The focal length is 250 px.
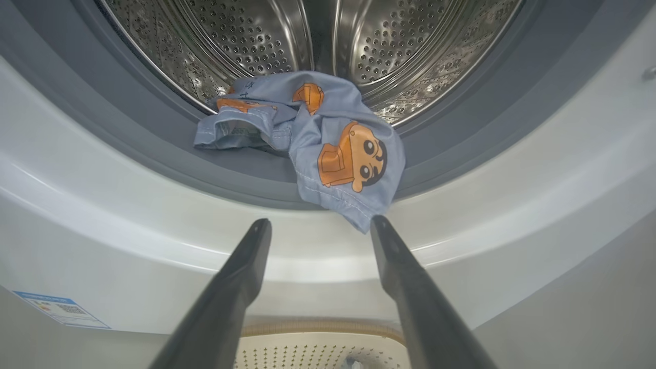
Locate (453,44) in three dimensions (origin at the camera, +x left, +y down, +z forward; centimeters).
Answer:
(-20.9, -21.6, 40.7)

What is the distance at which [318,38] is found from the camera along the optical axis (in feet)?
1.46

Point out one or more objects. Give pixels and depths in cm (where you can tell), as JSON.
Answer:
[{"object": "basket", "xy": [318, 348], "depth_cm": 26.6}, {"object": "grey gasket", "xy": [128, 138], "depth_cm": 15.7}, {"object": "washing machine", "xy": [153, 230]}, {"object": "steel drum", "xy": [231, 35], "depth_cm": 45.1}, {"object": "blue sticker", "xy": [62, 310]}]

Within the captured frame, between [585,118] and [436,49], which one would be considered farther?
[436,49]

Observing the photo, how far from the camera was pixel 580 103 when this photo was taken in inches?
5.58

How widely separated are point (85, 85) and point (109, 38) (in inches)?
1.88

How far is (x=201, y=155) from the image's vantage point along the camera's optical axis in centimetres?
18.1

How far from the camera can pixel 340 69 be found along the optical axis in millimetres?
480

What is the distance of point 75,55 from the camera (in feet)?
0.45

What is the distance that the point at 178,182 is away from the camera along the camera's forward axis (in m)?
0.18

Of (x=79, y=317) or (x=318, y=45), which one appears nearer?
(x=79, y=317)

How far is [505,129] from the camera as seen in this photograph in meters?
0.16

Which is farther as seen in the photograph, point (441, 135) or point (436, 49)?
point (436, 49)

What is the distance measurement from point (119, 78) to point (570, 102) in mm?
281

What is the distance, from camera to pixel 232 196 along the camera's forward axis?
0.621 feet

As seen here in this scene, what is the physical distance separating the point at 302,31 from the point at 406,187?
379 millimetres

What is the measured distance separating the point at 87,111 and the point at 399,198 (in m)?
0.20

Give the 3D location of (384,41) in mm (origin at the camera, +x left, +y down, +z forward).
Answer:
(-105, -242, 448)
